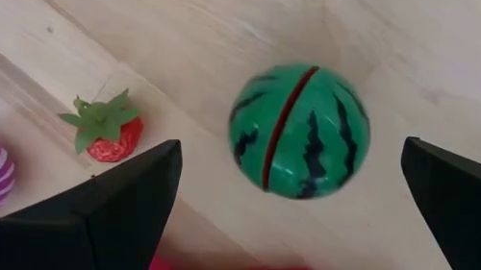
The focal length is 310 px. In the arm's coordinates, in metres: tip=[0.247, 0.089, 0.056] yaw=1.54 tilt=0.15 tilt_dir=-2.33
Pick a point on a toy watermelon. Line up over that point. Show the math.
Toy watermelon: at (299, 132)
Spot straight below the gripper: (291, 139)
Gap right in the image ~ 0.003 m
Gap up in the image ~ 0.003 m
Image right, in the arm's axes = (cos(yaw), sin(yaw)) = (cos(1.54), sin(1.54)) = (0.031, 1.000)
Image up, in the arm's axes = (-sin(yaw), cos(yaw)) = (-1.000, 0.031)
Move = gap right * image right + gap up * image up = 0.003 * (0.031, 1.000) + 0.003 * (-1.000, 0.031) = (-0.003, 0.003) m
New position = tip + move = (0.247, 0.089) + (-0.003, 0.003) = (0.244, 0.092) m
Length of the move = sqrt((-0.003)**2 + 0.003**2) = 0.004 m
Lined up before the move (within 0.02 m)? 0.004 < 0.02, so yes
